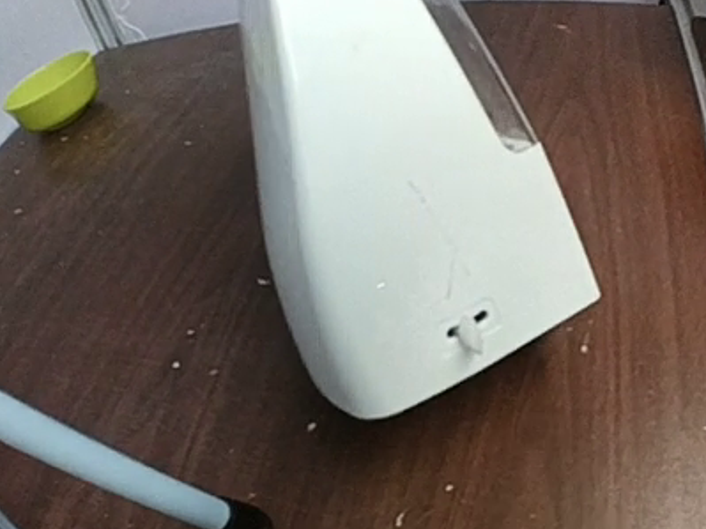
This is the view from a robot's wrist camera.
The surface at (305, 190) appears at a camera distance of 18.3 cm.
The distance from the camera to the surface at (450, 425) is 24.3 cm.
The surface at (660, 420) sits 21.9 cm from the camera.
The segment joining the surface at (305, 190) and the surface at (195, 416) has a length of 14.9 cm.
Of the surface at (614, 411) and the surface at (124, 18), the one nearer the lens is the surface at (614, 411).
